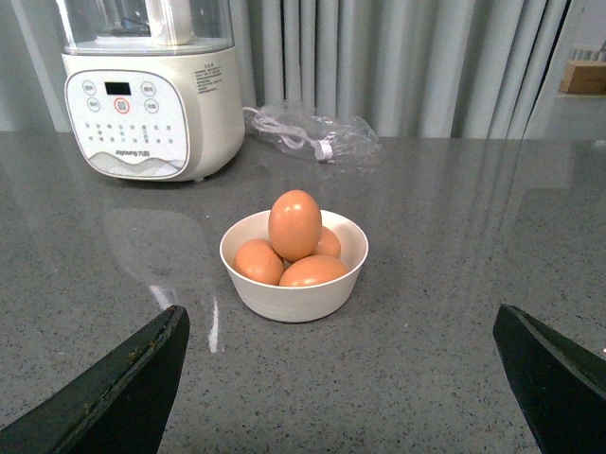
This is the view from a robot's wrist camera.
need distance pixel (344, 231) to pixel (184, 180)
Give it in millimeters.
About 272 millimetres

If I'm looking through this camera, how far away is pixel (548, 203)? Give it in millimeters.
About 474 millimetres

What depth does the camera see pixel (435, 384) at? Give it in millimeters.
About 245 millimetres

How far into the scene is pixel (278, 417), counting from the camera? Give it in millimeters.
About 226 millimetres

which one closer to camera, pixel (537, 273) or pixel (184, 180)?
Pixel (537, 273)

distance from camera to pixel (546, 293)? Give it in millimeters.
About 323 millimetres

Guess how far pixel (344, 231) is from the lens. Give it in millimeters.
About 339 millimetres

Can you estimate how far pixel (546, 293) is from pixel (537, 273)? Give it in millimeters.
About 29 millimetres

